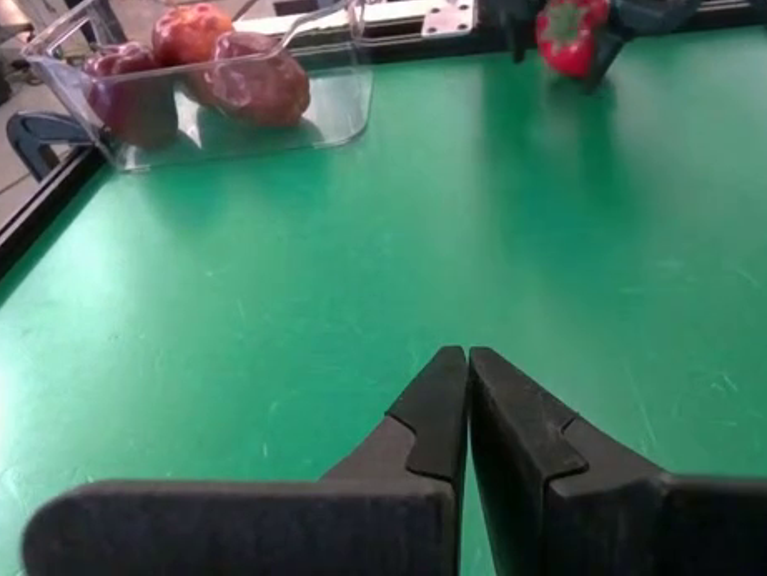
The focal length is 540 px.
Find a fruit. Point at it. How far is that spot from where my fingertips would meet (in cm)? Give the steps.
Where the fingertips would meet: pixel (471, 375), depth: about 11.0 cm
Fruit: pixel (130, 102), depth: about 41.4 cm
Ahead = object depth - fingertip depth = 41.4 - 11.0 = 30.4 cm
Right of the fingertips: about -23.5 cm
Down from the fingertips: about -15.7 cm
Distance = sqrt(ahead^2 + right^2 + down^2) = sqrt(30.4^2 + (-23.5)^2 + (-15.7)^2) = 41.5 cm
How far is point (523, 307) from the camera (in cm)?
29.3
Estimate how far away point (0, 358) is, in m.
0.33
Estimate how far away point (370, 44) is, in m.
0.55
